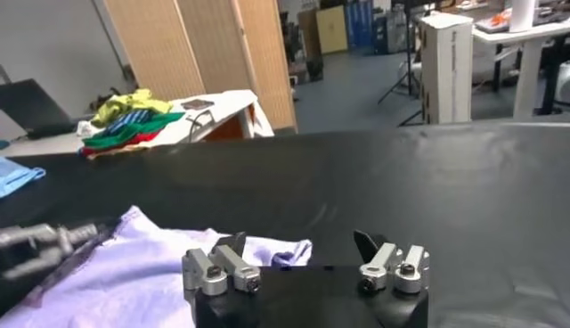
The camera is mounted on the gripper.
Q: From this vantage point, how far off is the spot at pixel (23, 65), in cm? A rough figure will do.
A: 297 centimeters
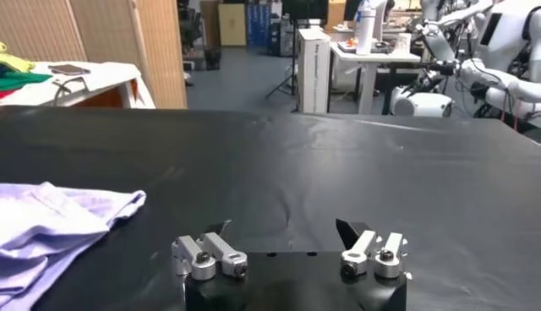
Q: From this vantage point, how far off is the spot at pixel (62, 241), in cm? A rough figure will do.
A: 28 centimeters
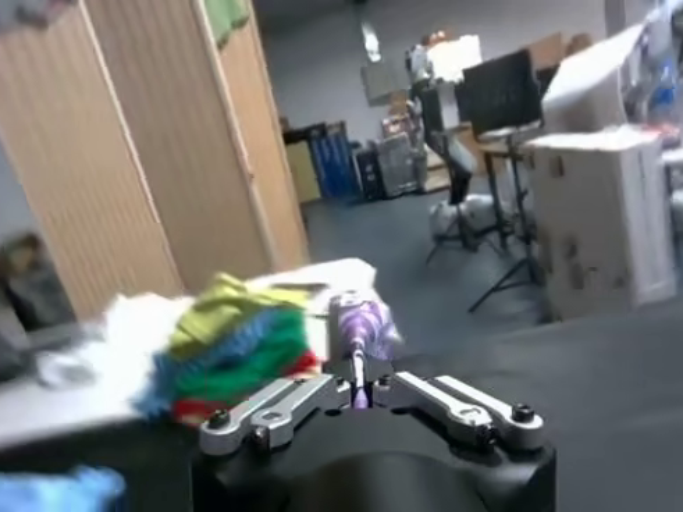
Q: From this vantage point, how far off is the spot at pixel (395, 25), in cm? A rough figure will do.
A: 693 centimeters
